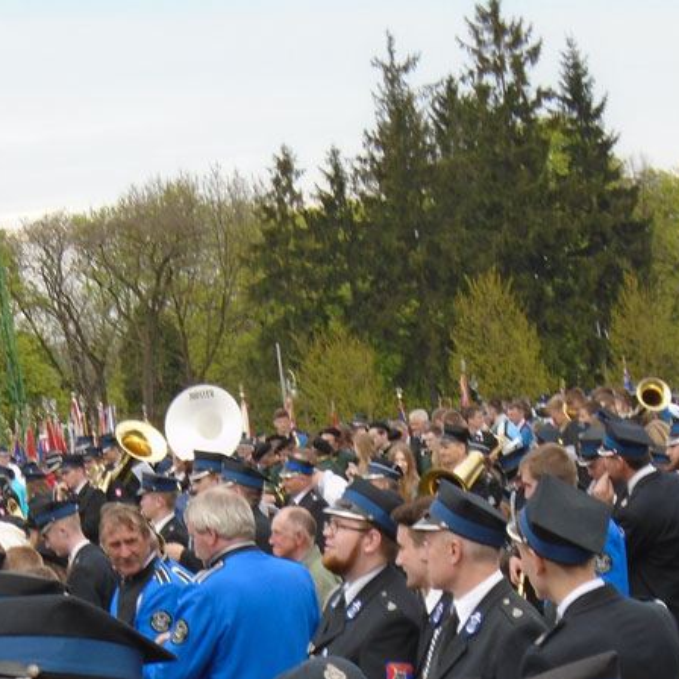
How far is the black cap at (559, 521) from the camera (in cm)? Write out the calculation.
Endpoints: (521, 508), (604, 550)
Actual size: about 21.5 cm
Size in the image = sqrt((604 - 521)^2 + (550 - 508)^2) = 93 px
Focal length: about 3540 px
Distance = focal length * actual size / size in the image = 3540 * 21.5 / 93 = 818.4 cm
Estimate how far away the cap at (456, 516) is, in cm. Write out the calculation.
Endpoints: (419, 520), (508, 543)
Actual size: about 24.7 cm
Size in the image = sqrt((508 - 419)^2 + (543 - 520)^2) = 92 px
Distance = focal length * actual size / size in the image = 3540 * 24.7 / 92 = 950.4 cm
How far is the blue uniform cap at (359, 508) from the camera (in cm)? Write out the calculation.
Endpoints: (325, 510), (396, 536)
Actual size: about 21.7 cm
Size in the image = sqrt((396 - 325)^2 + (536 - 510)^2) = 76 px
Distance = focal length * actual size / size in the image = 3540 * 21.7 / 76 = 1010.8 cm
